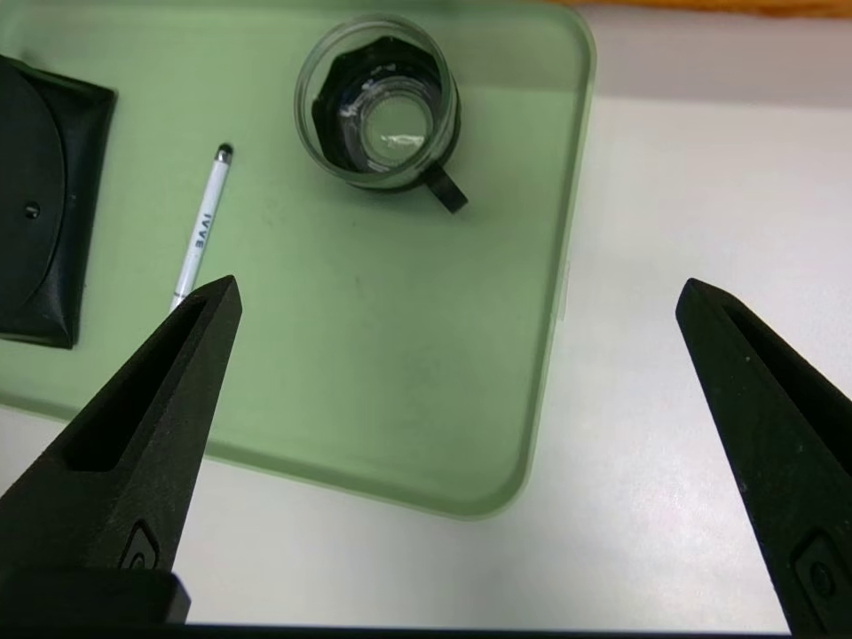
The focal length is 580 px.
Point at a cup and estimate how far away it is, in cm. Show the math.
Location: (376, 90)
Endpoints: (296, 123), (458, 110)
Apparent size = √((458 - 296)² + (123 - 110)²) = 163 px
Real size ≈ 7.8 cm
Depth = focal length · real size / apparent size = 580 · 7.8 / 163 = 27.8 cm
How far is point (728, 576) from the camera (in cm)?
28.3
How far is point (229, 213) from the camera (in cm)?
34.0
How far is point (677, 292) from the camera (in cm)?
28.6
